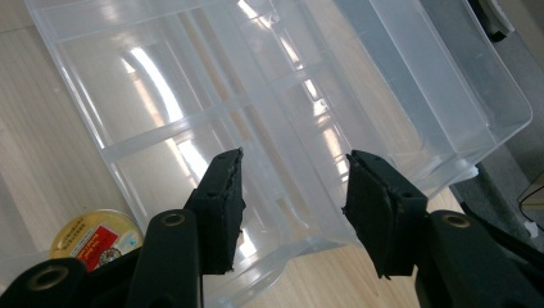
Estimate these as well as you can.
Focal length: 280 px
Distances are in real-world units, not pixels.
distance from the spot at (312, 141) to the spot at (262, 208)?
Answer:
Roughly 4.0 in
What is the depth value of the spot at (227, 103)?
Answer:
Roughly 12.7 in
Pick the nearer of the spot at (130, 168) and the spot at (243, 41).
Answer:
The spot at (130, 168)
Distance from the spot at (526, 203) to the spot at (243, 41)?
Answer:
Roughly 60.6 in
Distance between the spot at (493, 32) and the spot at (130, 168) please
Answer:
Roughly 72.4 in
